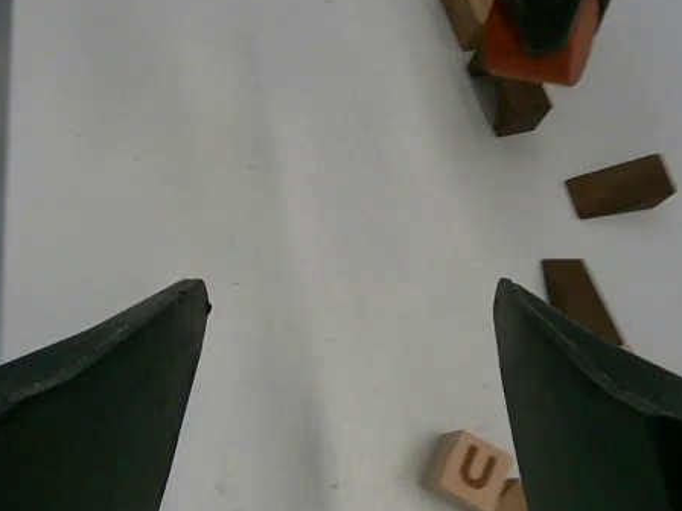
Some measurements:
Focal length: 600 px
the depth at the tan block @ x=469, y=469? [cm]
about 28.5 cm
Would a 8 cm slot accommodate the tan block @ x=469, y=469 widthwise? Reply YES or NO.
YES
